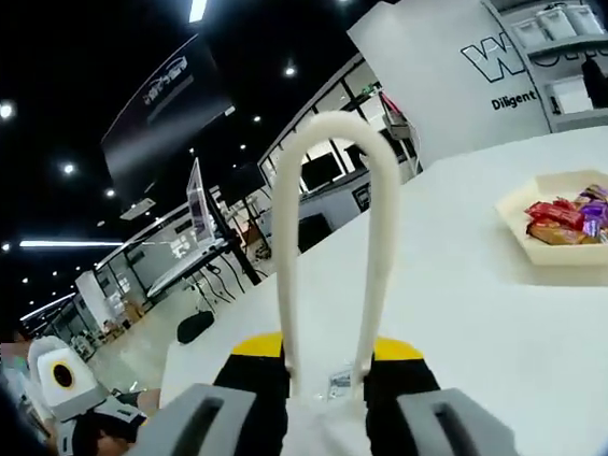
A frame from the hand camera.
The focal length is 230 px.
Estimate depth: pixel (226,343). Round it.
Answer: Close to 0.31 m.
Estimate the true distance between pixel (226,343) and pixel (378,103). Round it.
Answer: roughly 3.60 m
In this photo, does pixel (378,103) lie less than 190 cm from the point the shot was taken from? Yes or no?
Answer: no
